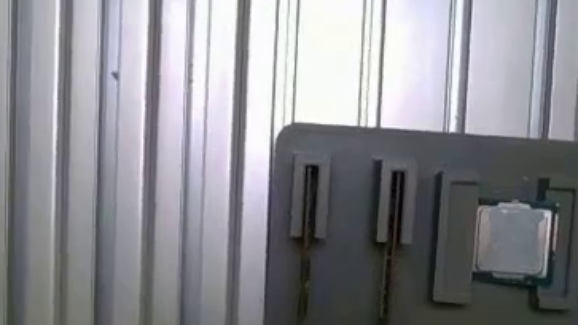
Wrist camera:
[request] Let me know whether the processor chip exceeds 6 centimetres in width. Write 1 for yes and 0 for no.
[reply] 0
[request] Estimate how far the grey holder block at (x=556, y=298) lies from the processor chip at (x=513, y=239) in the physical scene.
[reply] ~3.2 centimetres
